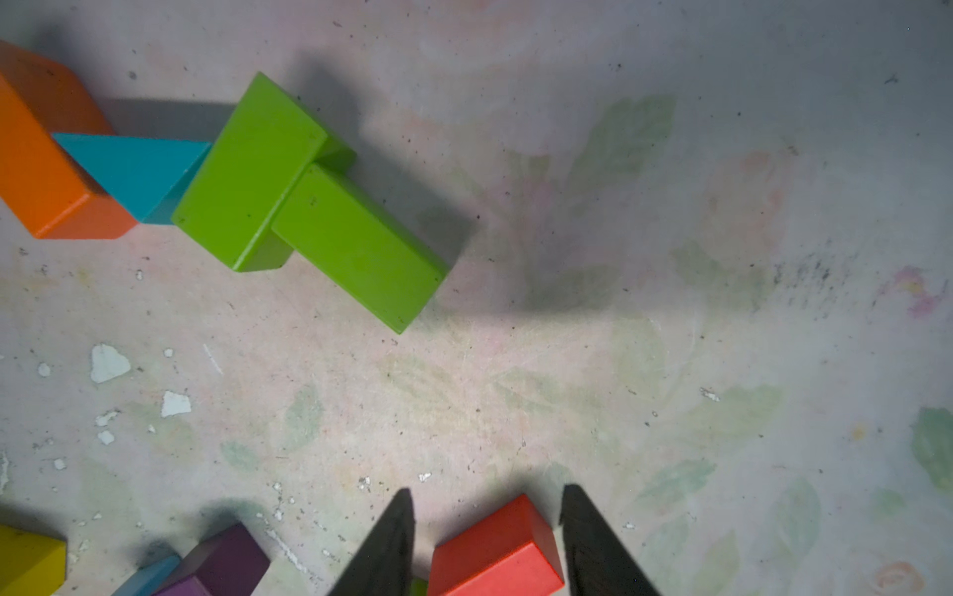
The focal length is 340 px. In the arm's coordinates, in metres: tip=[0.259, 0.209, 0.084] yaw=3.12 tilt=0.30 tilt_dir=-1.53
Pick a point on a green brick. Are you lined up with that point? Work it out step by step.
Green brick: pixel (335, 226)
Going straight down, the gripper lands at: (483, 386)
Offset right in the image ≈ -0.055 m
Offset up in the image ≈ 0.071 m
Image right, in the arm's axes = (cos(yaw), sin(yaw)) = (cos(3.12), sin(3.12)) = (-1.000, 0.022)
Image up, in the arm's axes = (-sin(yaw), cos(yaw)) = (-0.022, -1.000)
Move = offset right · image right + offset up · image up = -0.055 · (-1.000, 0.022) + 0.071 · (-0.022, -1.000) = (0.053, -0.072) m
Goal = tip + move = (0.259, 0.209) + (0.053, -0.072) = (0.312, 0.137) m
Length of the move = √(0.053² + (-0.072)²) = 0.089 m
Lined up (within 0.02 m)? 0.089 ≥ 0.02, so no
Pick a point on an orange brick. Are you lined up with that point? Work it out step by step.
Orange brick: pixel (501, 559)
Going straight down, the gripper lands at: (483, 386)
Offset right in the image ≈ 0.008 m
Offset up in the image ≈ -0.067 m
Image right, in the arm's axes = (cos(yaw), sin(yaw)) = (cos(3.12), sin(3.12)) = (-1.000, 0.022)
Image up, in the arm's axes = (-sin(yaw), cos(yaw)) = (-0.022, -1.000)
Move = offset right · image right + offset up · image up = 0.008 · (-1.000, 0.022) + (-0.067) · (-0.022, -1.000) = (-0.007, 0.067) m
Goal = tip + move = (0.259, 0.209) + (-0.007, 0.067) = (0.252, 0.276) m
Length of the move = √((-0.007)² + 0.067²) = 0.067 m
Lined up (within 0.02 m)? 0.067 ≥ 0.02, so no
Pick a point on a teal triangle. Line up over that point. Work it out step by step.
Teal triangle: pixel (144, 170)
Going straight down, the gripper lands at: (483, 386)
Offset right in the image ≈ -0.122 m
Offset up in the image ≈ 0.089 m
Image right, in the arm's axes = (cos(yaw), sin(yaw)) = (cos(3.12), sin(3.12)) = (-1.000, 0.022)
Image up, in the arm's axes = (-sin(yaw), cos(yaw)) = (-0.022, -1.000)
Move = offset right · image right + offset up · image up = -0.122 · (-1.000, 0.022) + 0.089 · (-0.022, -1.000) = (0.120, -0.092) m
Goal = tip + move = (0.259, 0.209) + (0.120, -0.092) = (0.379, 0.117) m
Length of the move = √(0.120² + (-0.092)²) = 0.151 m
Lined up before the move (within 0.02 m)? 0.151 ≥ 0.02, so no
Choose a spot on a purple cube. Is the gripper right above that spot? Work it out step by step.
Purple cube: pixel (223, 567)
Going straight down, the gripper lands at: (483, 386)
Offset right in the image ≈ -0.127 m
Offset up in the image ≈ -0.081 m
Image right, in the arm's axes = (cos(yaw), sin(yaw)) = (cos(3.12), sin(3.12)) = (-1.000, 0.022)
Image up, in the arm's axes = (-sin(yaw), cos(yaw)) = (-0.022, -1.000)
Move = offset right · image right + offset up · image up = -0.127 · (-1.000, 0.022) + (-0.081) · (-0.022, -1.000) = (0.129, 0.078) m
Goal = tip + move = (0.259, 0.209) + (0.129, 0.078) = (0.388, 0.287) m
Length of the move = √(0.129² + 0.078²) = 0.151 m
Lined up (within 0.02 m)? 0.151 ≥ 0.02, so no
